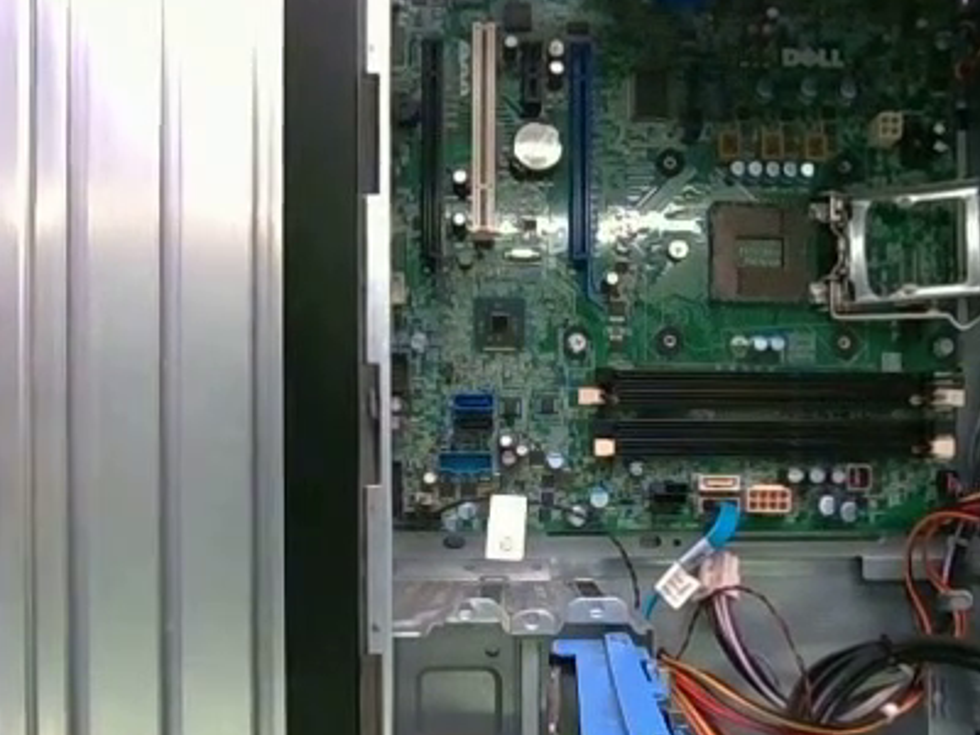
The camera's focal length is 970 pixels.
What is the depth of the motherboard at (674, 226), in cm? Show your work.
Actual size ≈ 22.0 cm
Edges: (671, 529), (677, 7)
Size in the image = sqrt((677 - 671)^2 + (529 - 7)^2) = 522 px
Distance from the camera = focal length * actual size / size in the image = 970 * 22.0 / 522 = 40.9 cm
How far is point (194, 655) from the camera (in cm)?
41.8
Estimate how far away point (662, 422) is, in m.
0.401
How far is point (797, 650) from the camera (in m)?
0.422
